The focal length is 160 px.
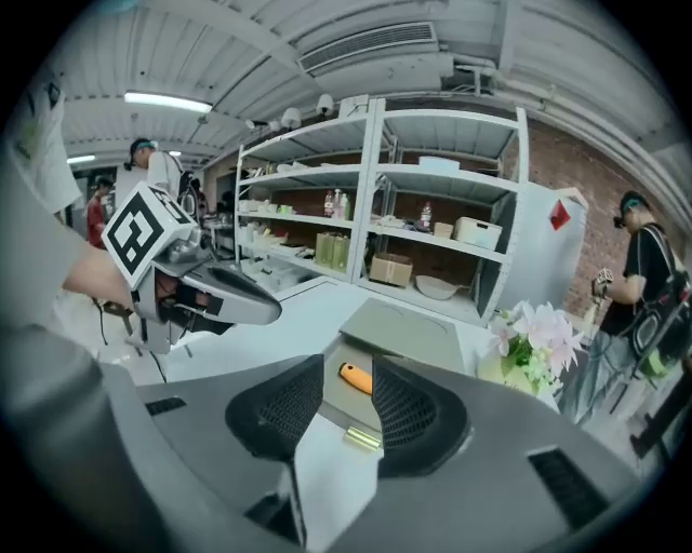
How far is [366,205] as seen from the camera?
108.5cm

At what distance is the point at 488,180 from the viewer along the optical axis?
0.672m

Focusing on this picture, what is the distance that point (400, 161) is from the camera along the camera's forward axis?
136.6 centimetres

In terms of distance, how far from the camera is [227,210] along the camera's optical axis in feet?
8.097

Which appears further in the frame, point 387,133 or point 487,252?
point 387,133

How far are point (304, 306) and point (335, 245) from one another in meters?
0.900

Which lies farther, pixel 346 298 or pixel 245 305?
pixel 346 298

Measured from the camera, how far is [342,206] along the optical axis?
49.57 inches

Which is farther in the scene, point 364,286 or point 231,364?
point 364,286

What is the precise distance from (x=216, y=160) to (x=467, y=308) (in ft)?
19.041

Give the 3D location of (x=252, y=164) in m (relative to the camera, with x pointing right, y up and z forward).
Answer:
(-1.480, 1.756, 2.060)

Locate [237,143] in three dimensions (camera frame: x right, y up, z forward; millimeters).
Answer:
(-2431, 2967, 2614)

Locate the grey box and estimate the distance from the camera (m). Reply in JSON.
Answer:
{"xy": [404, 325], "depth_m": 0.341}

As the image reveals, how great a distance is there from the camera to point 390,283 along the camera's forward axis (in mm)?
1231

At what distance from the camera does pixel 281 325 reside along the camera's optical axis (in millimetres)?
356

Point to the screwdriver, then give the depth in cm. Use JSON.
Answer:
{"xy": [355, 377], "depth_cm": 22.7}

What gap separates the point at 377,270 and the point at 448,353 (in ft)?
2.945

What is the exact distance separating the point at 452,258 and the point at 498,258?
0.678m

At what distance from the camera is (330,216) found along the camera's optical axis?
129.2 cm
